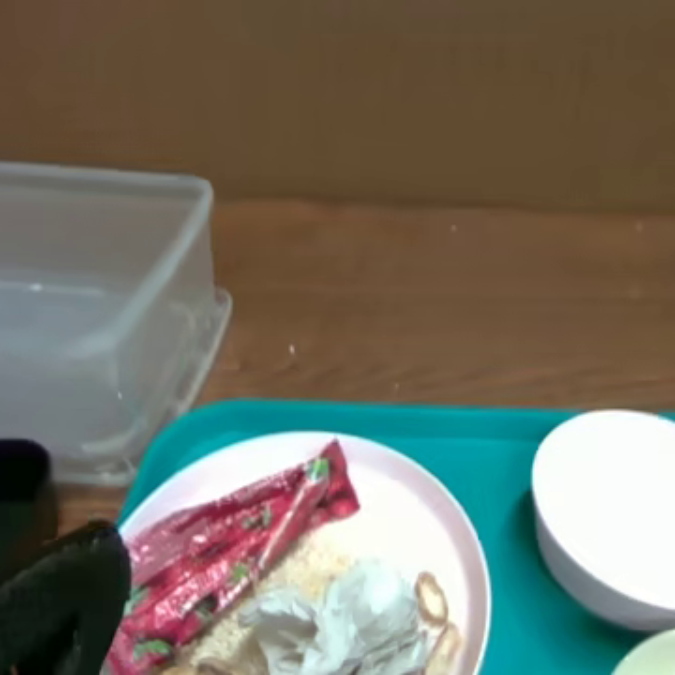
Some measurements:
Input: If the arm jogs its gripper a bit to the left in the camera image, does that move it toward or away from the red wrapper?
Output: toward
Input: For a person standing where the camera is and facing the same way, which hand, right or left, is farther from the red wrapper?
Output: right
